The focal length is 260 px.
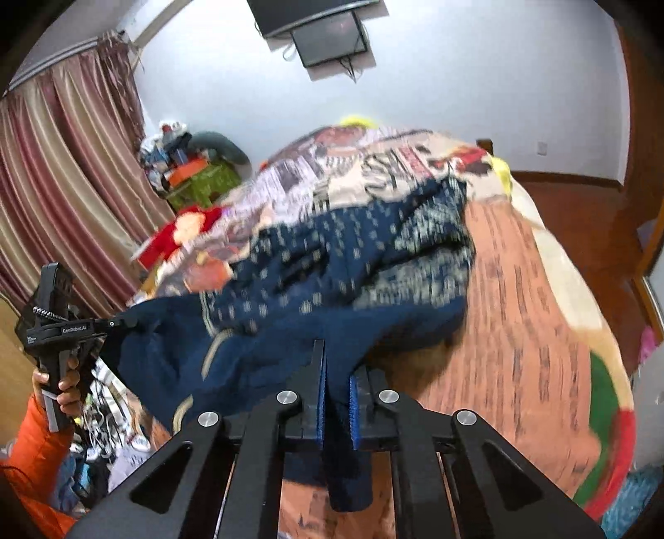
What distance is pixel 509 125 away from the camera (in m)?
1.107

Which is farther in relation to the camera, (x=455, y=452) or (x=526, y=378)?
(x=526, y=378)

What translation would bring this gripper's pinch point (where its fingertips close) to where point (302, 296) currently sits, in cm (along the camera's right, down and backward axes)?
(-3.2, -2.1, -11.1)

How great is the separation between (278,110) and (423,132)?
1.196 meters

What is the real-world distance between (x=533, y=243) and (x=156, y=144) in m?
2.270

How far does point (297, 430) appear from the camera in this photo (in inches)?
2.63

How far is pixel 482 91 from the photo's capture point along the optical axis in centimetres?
101.4

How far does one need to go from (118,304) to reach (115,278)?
0.606 feet

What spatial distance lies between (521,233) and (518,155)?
156.9cm

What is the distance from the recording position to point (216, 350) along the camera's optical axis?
0.742ft

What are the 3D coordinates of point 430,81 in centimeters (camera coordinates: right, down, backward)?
(56.2, -116.9, -107.7)

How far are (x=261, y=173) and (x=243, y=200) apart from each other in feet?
0.457

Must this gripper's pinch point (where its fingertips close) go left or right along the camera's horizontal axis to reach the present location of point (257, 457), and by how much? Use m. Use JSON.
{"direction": "left", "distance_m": 0.021}

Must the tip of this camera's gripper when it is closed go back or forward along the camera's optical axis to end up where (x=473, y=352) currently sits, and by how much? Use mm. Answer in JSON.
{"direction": "forward", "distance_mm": 36}

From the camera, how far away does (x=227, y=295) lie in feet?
0.982

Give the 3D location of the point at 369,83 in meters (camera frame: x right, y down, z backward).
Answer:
(0.213, -1.176, -1.185)

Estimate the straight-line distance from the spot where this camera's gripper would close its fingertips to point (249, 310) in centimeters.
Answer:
13.9

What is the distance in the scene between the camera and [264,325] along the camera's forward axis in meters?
0.226

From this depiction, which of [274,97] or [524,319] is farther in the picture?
[274,97]

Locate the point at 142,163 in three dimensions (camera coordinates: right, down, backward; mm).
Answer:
(-1585, -964, -1499)

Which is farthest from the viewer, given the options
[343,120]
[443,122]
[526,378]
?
[343,120]

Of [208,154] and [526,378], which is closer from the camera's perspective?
[526,378]

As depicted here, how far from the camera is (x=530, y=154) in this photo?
3.878ft

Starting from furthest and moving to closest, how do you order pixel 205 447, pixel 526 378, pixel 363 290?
pixel 363 290
pixel 526 378
pixel 205 447

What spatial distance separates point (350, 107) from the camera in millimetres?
1331

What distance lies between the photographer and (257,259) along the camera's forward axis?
34.4 centimetres

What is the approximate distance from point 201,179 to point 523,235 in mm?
1813
